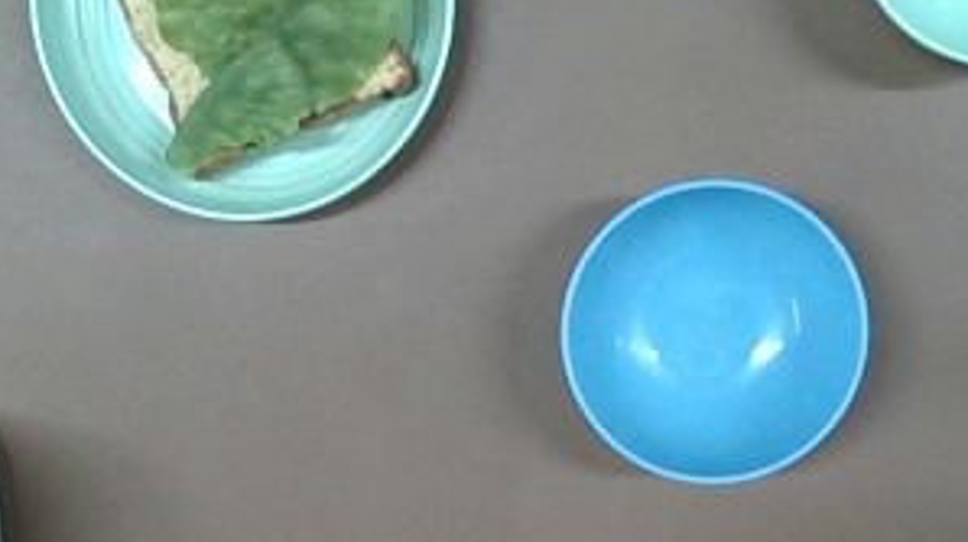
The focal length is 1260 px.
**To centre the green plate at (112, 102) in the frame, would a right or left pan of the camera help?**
Left.

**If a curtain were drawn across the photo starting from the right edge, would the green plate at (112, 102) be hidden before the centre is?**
No.

